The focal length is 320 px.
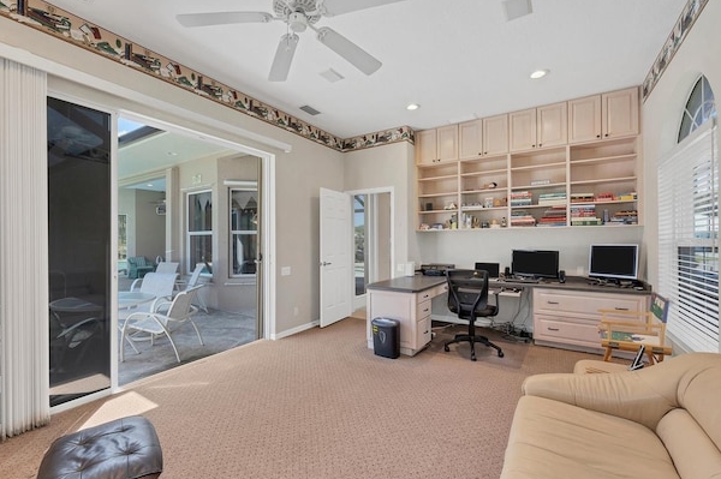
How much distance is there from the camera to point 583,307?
3672 millimetres

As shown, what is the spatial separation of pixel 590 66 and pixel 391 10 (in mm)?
2221

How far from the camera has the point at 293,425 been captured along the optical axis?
2.27 meters

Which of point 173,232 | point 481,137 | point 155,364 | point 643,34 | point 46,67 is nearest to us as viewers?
point 46,67

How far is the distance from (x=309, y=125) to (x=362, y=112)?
3.04 feet

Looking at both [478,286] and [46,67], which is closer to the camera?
[46,67]

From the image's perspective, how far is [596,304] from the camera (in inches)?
142

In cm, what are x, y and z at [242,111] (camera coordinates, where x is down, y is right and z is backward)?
(-153, -141, -381)

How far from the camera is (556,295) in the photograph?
383 cm

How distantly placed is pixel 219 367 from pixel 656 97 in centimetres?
512

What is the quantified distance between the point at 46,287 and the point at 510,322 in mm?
5050

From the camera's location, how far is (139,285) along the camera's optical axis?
4.51 m

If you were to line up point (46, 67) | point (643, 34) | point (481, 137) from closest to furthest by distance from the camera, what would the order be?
point (46, 67) → point (643, 34) → point (481, 137)

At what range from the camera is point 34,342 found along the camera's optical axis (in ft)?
7.21

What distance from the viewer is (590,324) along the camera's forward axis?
3637 millimetres

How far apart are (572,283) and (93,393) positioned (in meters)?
4.93

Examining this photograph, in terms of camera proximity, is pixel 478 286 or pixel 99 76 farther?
pixel 478 286

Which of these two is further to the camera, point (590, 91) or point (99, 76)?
point (590, 91)

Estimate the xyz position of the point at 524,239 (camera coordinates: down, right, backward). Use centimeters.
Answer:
(0, 231, -459)

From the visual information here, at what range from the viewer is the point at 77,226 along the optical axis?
2.52m

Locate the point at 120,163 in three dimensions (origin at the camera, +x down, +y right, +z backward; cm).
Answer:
(-106, -335, -444)

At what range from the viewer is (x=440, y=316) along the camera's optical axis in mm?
5190

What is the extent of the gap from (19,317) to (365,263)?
5.14m
